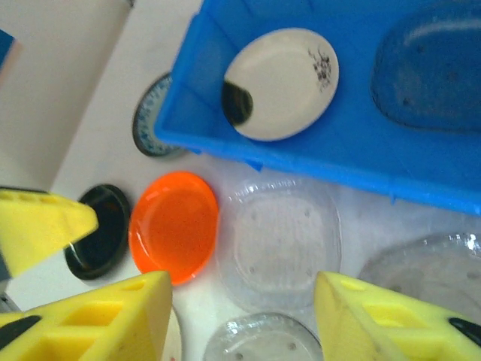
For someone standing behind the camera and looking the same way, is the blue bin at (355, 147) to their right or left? Right.
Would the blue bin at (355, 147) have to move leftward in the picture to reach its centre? Yes.
